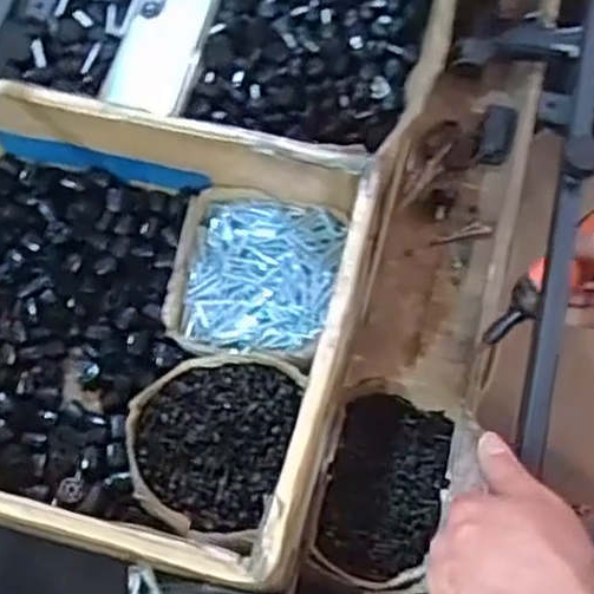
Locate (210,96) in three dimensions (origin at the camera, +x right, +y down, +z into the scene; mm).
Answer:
(-88, -204, 864)

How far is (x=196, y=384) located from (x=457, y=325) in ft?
0.948

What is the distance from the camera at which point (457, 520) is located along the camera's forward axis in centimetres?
50.0

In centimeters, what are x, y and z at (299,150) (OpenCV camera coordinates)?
(0.2, -12.0, 69.7)

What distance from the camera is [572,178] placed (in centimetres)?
62.5

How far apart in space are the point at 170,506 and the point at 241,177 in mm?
293

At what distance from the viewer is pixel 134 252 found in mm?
820

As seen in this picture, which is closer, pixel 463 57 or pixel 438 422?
pixel 438 422

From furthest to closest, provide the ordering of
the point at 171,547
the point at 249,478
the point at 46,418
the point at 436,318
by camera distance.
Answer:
1. the point at 436,318
2. the point at 46,418
3. the point at 249,478
4. the point at 171,547

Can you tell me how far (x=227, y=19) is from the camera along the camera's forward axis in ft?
2.955

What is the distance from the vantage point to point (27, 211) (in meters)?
0.835

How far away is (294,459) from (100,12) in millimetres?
591

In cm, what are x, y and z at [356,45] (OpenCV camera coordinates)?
(6.2, -26.6, 89.9)

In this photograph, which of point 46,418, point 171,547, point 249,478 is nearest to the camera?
point 171,547

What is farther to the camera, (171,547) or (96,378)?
(96,378)

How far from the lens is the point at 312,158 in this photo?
2.279 feet

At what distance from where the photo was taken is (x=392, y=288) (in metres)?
0.896

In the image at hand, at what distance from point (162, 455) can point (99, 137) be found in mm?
287

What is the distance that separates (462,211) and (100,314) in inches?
15.38

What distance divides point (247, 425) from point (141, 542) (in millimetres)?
164

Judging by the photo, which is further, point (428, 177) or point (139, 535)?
point (428, 177)

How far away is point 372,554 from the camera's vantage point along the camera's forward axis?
717 millimetres

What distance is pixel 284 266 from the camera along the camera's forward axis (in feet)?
2.536
